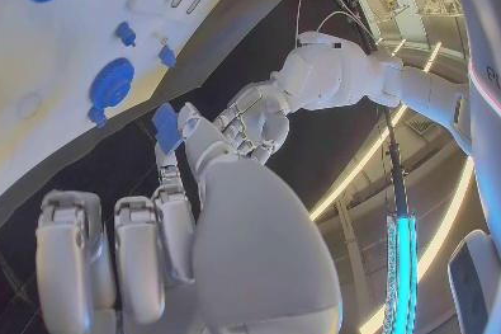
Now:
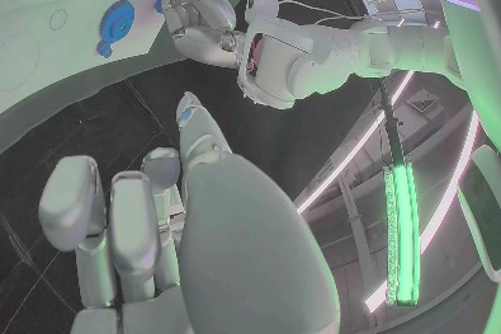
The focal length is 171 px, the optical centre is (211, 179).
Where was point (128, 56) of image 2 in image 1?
[127, 108]
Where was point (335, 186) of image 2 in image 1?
[332, 206]
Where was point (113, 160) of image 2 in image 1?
[111, 191]
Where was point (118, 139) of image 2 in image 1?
[116, 168]
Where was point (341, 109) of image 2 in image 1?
[344, 139]
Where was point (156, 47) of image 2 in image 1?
[159, 90]
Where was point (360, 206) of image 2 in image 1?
[357, 227]
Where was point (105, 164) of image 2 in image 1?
[103, 195]
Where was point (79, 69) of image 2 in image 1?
[69, 138]
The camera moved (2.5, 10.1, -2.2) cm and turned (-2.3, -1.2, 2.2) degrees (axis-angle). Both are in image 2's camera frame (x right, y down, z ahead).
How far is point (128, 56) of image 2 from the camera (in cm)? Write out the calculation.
In image 1: (127, 108)
Lens distortion: too large to triangulate
Estimated depth ~ 31.2 cm
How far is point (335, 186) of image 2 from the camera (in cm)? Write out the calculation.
In image 1: (332, 206)
Lens distortion: too large to triangulate
Estimated depth ~ 255.3 cm
